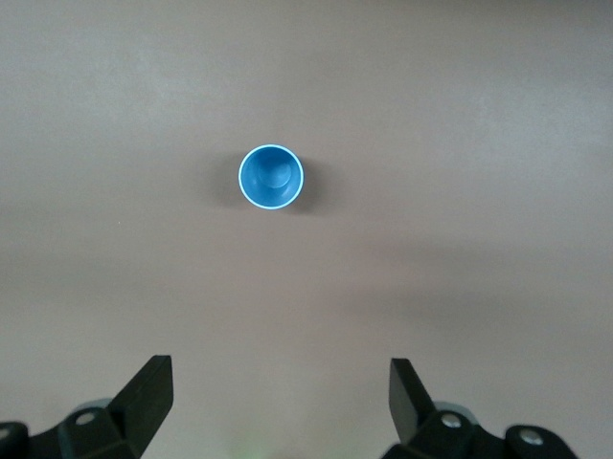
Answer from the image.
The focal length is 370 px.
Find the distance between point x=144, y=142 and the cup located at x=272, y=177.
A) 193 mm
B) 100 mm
A
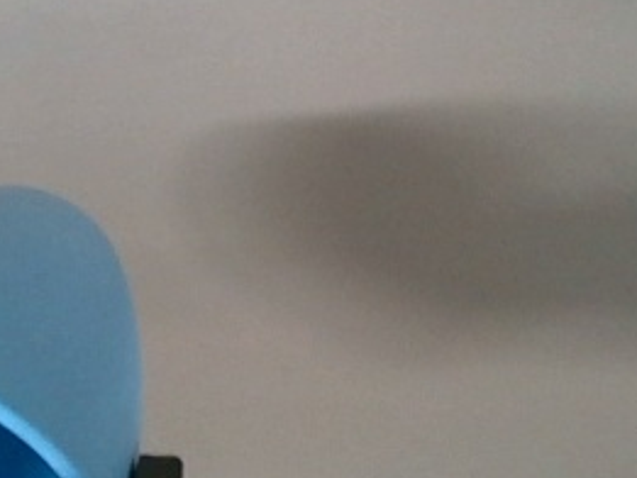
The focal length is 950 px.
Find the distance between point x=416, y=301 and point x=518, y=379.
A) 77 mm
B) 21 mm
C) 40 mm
C
